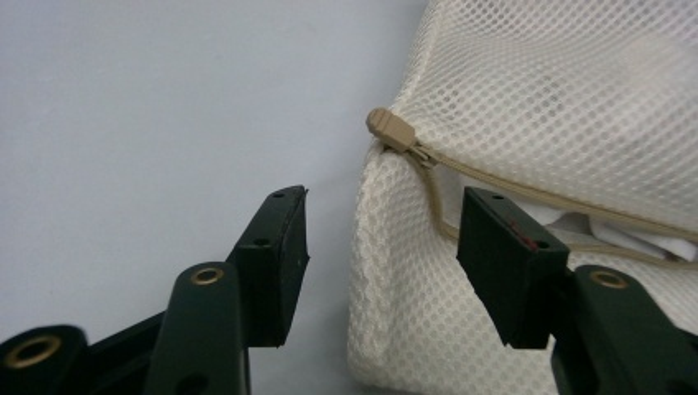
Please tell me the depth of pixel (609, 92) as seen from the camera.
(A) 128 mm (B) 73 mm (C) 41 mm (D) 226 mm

(A) 128 mm

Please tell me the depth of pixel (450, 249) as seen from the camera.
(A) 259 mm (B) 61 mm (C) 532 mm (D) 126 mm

(D) 126 mm

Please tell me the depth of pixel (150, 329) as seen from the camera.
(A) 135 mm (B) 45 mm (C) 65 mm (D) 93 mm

(C) 65 mm

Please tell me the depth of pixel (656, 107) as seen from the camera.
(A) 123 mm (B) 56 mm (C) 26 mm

(A) 123 mm

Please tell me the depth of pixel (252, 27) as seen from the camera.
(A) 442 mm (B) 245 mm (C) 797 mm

(B) 245 mm

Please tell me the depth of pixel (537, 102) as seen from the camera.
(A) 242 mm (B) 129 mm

(B) 129 mm

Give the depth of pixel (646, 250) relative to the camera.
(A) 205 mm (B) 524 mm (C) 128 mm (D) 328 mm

(C) 128 mm

